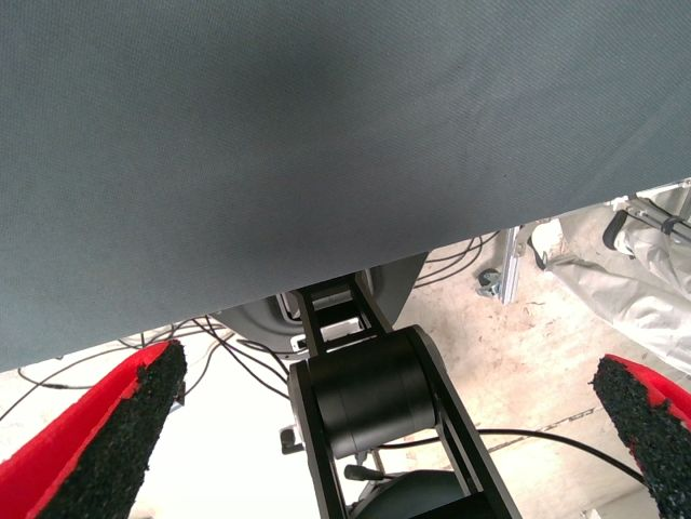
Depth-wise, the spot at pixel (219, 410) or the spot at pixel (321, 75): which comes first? The spot at pixel (321, 75)
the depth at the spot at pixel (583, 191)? Roughly 19.9 centimeters
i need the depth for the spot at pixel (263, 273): Roughly 17.6 centimeters
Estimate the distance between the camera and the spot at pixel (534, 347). Roughly 169.6 centimeters
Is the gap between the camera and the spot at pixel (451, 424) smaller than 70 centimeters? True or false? True
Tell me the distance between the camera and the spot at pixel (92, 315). Roughly 16.5 centimeters
